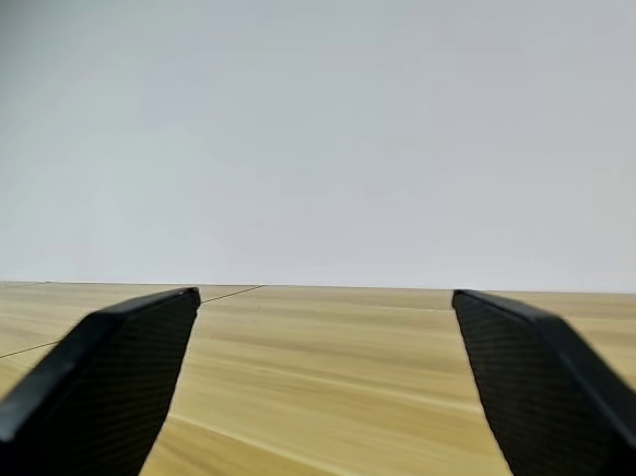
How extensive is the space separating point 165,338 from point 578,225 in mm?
618

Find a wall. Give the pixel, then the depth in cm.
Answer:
(316, 118), 66.8 cm

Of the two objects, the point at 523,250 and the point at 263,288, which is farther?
the point at 263,288

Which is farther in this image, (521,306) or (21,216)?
(21,216)

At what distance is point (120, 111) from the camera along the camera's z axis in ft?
2.81

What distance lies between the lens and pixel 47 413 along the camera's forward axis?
4.6cm

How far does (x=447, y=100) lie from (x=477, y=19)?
12.1cm

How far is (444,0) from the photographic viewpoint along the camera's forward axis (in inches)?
21.74

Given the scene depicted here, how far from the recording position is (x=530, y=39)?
0.51 meters

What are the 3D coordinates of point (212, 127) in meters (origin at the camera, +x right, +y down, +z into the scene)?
(-0.237, -0.248, 0.765)

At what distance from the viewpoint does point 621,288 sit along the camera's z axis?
501 mm

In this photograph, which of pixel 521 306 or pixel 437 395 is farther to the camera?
pixel 437 395

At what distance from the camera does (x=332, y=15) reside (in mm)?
635

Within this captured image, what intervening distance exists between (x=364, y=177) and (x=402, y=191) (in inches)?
3.12

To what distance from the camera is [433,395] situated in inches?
11.09

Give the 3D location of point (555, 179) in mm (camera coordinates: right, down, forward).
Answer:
(369, -90, 517)

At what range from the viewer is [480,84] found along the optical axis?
54.0 centimetres

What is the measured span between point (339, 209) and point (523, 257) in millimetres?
336
